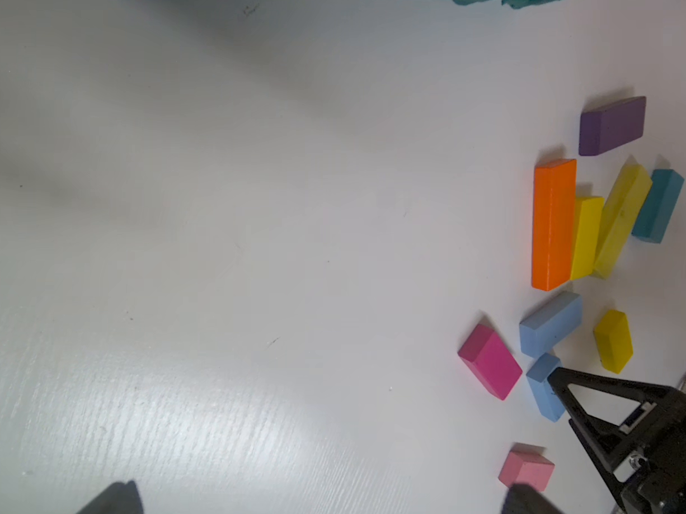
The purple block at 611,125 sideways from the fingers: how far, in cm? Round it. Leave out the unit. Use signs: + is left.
-22

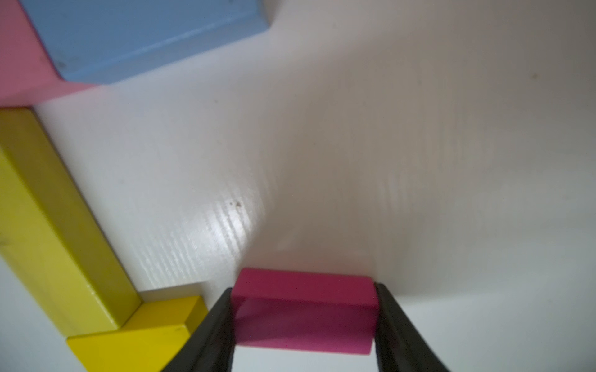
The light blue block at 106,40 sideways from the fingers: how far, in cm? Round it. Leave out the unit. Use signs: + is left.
6

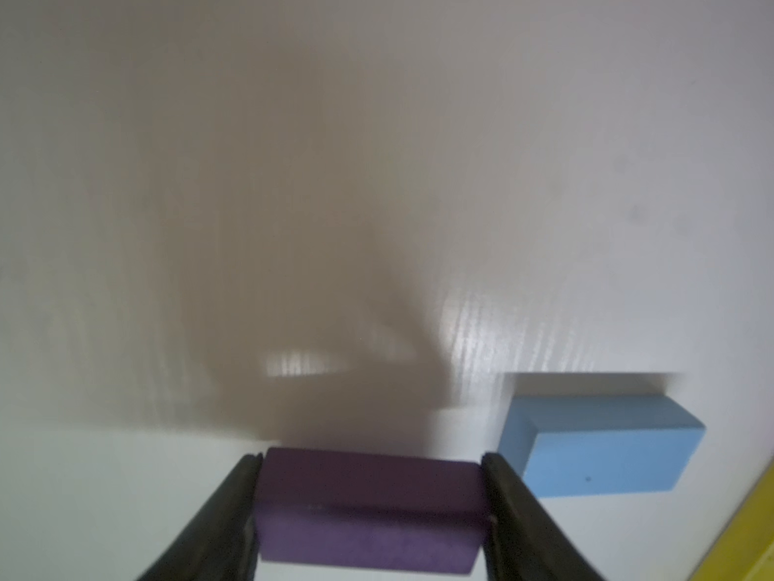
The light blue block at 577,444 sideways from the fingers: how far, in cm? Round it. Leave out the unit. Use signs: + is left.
-6

